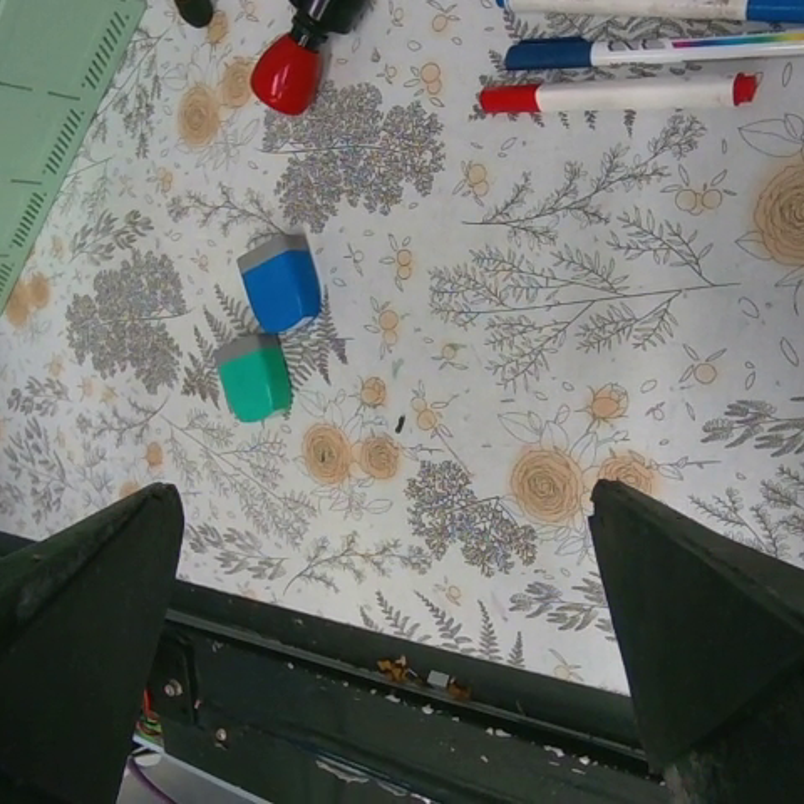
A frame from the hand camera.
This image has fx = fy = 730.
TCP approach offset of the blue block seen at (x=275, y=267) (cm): 25.8
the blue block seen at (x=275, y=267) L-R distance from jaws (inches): left: 2.6
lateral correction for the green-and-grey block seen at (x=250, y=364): left
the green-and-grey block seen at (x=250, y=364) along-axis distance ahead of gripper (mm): 232
